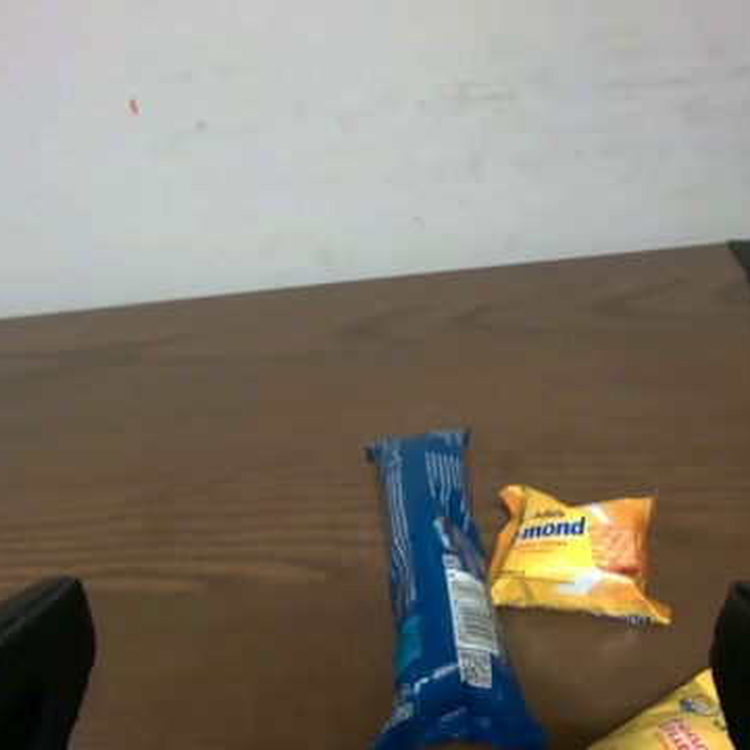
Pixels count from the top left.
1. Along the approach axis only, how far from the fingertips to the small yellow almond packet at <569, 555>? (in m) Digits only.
0.147
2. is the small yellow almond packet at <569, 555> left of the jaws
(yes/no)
No.
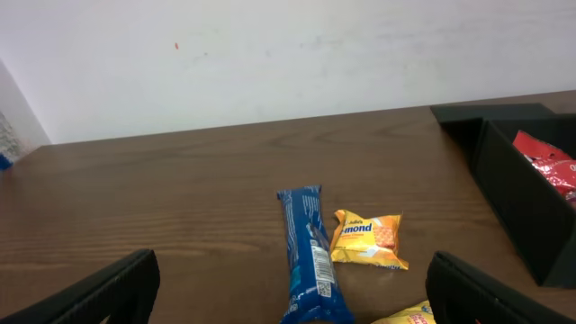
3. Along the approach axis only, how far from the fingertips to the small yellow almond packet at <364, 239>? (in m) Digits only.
0.147
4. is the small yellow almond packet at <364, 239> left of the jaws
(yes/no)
No.
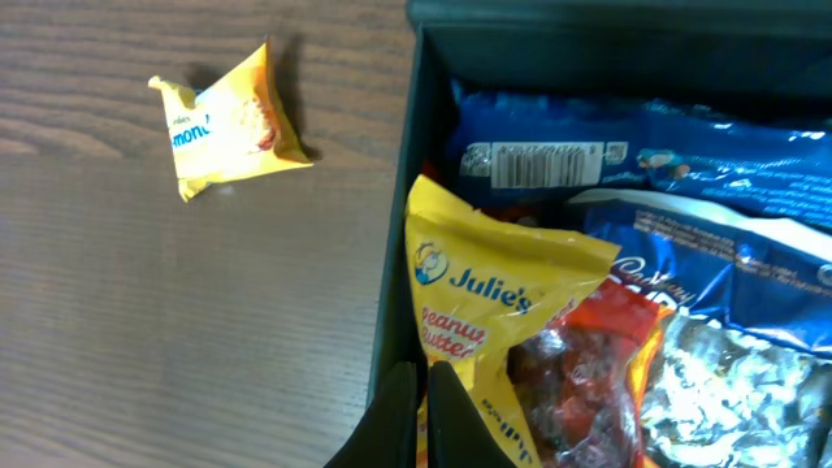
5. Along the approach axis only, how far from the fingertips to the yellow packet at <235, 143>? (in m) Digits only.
0.128
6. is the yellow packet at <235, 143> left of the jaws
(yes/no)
Yes.
